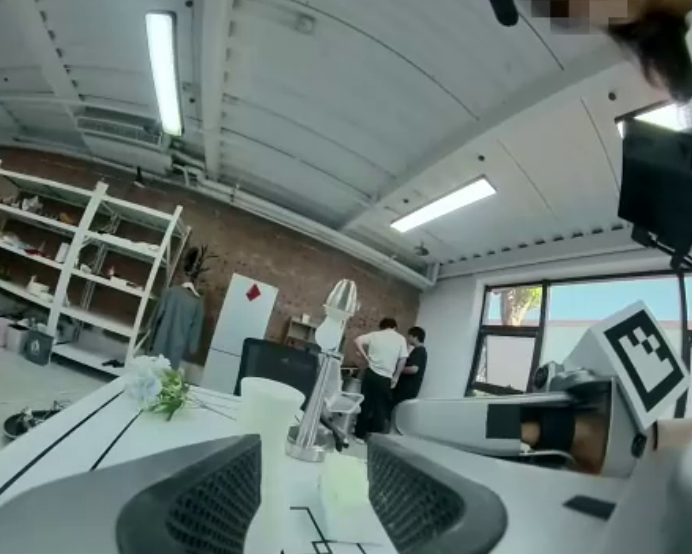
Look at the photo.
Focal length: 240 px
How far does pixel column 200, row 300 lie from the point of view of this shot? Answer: 226 cm
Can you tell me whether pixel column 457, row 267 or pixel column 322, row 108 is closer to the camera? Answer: pixel column 322, row 108
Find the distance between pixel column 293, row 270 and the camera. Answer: 325 cm
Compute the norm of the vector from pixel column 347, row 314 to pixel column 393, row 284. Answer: 368 cm
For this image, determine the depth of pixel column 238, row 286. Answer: 230 cm
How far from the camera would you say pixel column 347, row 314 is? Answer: 41 cm
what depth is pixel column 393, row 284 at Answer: 400 cm
